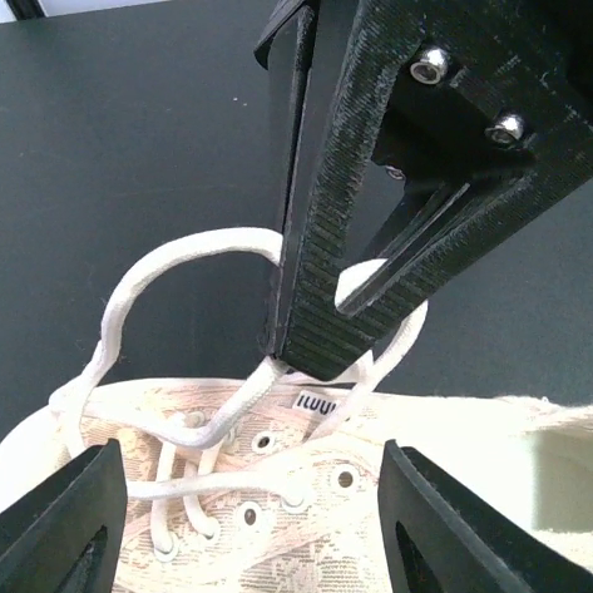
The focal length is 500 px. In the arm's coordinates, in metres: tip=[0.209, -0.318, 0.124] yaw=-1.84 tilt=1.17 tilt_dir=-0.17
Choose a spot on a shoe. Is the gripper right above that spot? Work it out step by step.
Shoe: at (251, 473)
Where the gripper would land: (299, 554)
Gap right in the image ≈ -0.014 m
Gap up in the image ≈ 0.024 m
Image right, in the arm's axes = (cos(yaw), sin(yaw)) = (cos(-1.84), sin(-1.84)) = (-0.266, -0.964)
Image up, in the arm's axes = (-sin(yaw), cos(yaw)) = (0.964, -0.266)
Move = gap right · image right + gap up · image up = -0.014 · (-0.266, -0.964) + 0.024 · (0.964, -0.266) = (0.027, 0.007) m
New position = tip + move = (0.209, -0.318) + (0.027, 0.007) = (0.236, -0.311) m
Distance to move = √(0.027² + 0.007²) = 0.028 m
Lined up (within 0.02 m)? 0.028 ≥ 0.02, so no
